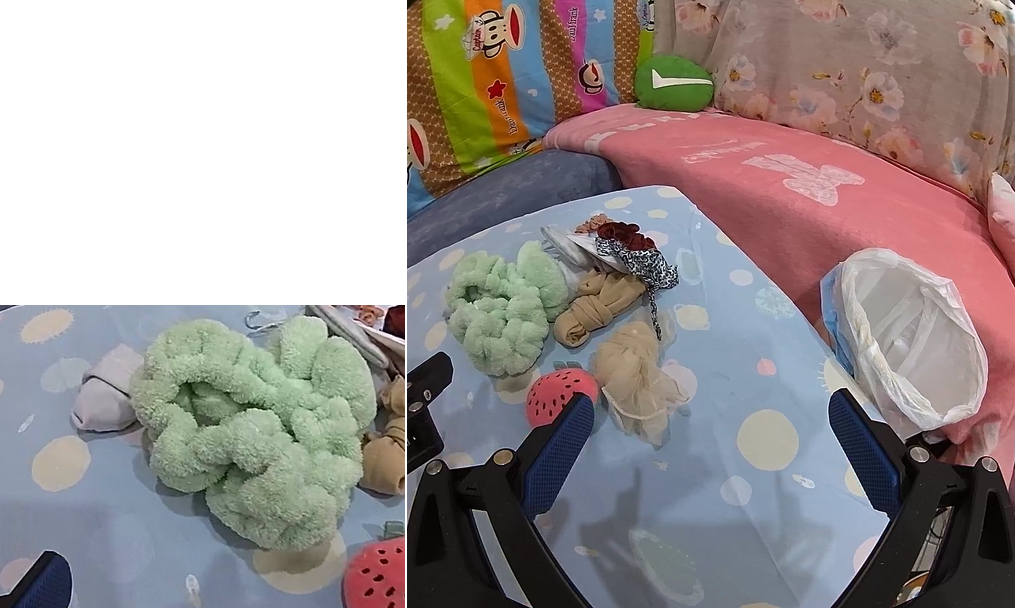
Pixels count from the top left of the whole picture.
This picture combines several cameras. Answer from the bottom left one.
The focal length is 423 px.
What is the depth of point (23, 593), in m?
0.08
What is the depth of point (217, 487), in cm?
23.5
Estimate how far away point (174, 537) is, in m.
0.24
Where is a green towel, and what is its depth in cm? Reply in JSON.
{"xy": [258, 420], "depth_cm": 21.4}
